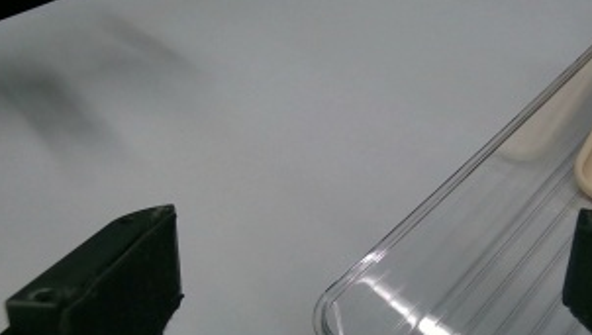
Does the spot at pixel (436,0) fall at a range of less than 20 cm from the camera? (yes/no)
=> No
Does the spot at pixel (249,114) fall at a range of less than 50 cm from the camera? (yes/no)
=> Yes
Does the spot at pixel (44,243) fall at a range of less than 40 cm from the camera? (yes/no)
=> Yes
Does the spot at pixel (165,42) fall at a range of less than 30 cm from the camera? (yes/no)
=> No
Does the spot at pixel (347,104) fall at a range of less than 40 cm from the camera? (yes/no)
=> Yes
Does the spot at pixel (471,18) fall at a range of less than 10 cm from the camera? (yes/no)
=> No
